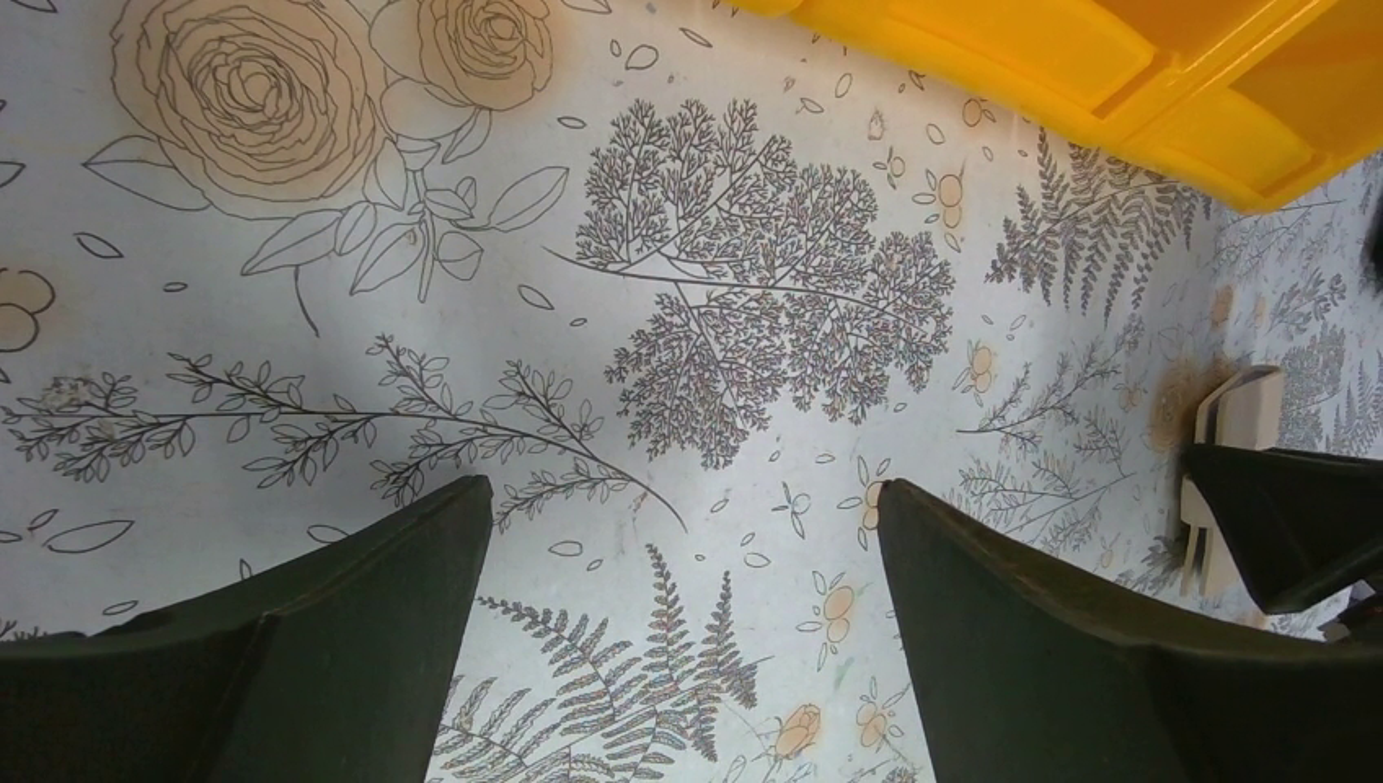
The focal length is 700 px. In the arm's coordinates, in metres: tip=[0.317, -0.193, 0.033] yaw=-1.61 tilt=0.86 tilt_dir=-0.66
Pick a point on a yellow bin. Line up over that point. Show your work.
Yellow bin: pixel (1222, 88)
Where the gripper would land: (628, 459)
Error right in the picture ≈ 0.150 m
Error up in the picture ≈ 0.092 m
Picture right, in the arm's axes = (cos(yaw), sin(yaw)) = (cos(-1.61), sin(-1.61)) = (-0.039, -0.999)
Picture up, in the arm's axes = (-sin(yaw), cos(yaw)) = (0.999, -0.039)
Move = error right × picture right + error up × picture up = 0.150 × (-0.039, -0.999) + 0.092 × (0.999, -0.039) = (0.086, -0.153) m
Goal = tip + move = (0.317, -0.193) + (0.086, -0.153) = (0.403, -0.346) m
Distance to move = √(0.086² + (-0.153)²) = 0.176 m
Already lined up (within 0.02 m)? 0.176 ≥ 0.02, so no
